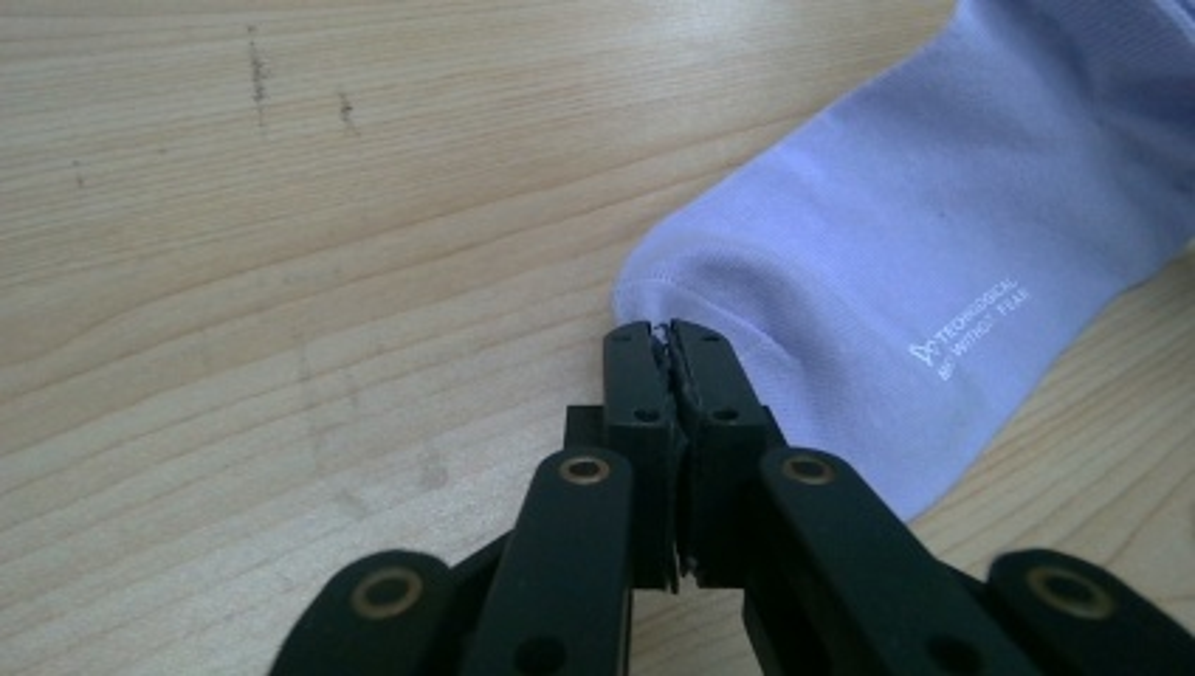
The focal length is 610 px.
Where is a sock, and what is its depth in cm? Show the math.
Pixel: (903, 260)
Endpoints: (841, 100), (1077, 330)
Size in the image = √((1077 - 841)² + (330 - 100)²) = 330 px
True size ≈ 8.3 cm
Depth = focal length × true size / size in the image = 610 × 8.3 / 330 = 15.3 cm
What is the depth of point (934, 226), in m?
0.151
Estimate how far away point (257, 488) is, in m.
0.119
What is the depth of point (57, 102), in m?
0.155
